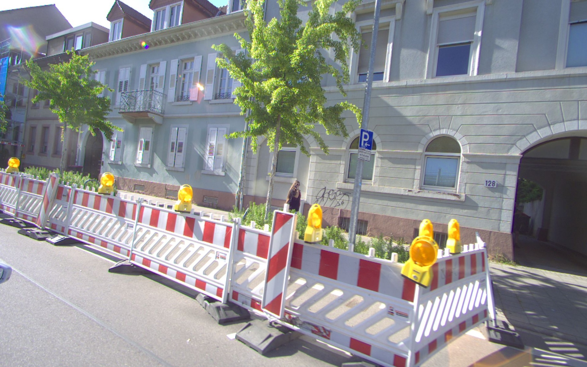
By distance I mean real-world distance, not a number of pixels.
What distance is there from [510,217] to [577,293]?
100 inches

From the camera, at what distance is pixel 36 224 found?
6.11 m

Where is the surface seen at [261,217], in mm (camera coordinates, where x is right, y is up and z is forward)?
(-924, -702, 8408)

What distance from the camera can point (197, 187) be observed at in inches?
582

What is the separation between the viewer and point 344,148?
11.1 m

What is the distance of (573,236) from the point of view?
1312 centimetres

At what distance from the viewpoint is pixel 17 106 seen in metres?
26.1

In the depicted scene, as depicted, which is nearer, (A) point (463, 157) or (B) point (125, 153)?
(A) point (463, 157)

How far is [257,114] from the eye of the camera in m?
8.25

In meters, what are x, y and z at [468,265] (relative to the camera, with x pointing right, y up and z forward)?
(2.08, -0.85, 3.60)

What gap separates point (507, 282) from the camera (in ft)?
22.0

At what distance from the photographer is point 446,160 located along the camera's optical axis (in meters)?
9.74

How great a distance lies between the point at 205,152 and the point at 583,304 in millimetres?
13817

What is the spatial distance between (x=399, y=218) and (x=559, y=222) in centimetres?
1146

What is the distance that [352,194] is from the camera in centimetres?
1087

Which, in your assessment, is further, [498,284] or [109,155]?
[109,155]

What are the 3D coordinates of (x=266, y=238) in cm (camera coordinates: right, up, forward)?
(-66, -103, 697)

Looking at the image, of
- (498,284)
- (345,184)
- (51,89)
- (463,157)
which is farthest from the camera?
(51,89)

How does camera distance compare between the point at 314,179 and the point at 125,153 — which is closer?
the point at 314,179

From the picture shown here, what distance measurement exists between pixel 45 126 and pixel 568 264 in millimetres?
31789

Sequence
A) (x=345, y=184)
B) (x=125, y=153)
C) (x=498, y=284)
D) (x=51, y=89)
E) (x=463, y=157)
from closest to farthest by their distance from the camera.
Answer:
(x=498, y=284), (x=463, y=157), (x=345, y=184), (x=51, y=89), (x=125, y=153)

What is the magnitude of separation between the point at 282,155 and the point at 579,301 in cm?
1032

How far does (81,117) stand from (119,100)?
443 centimetres
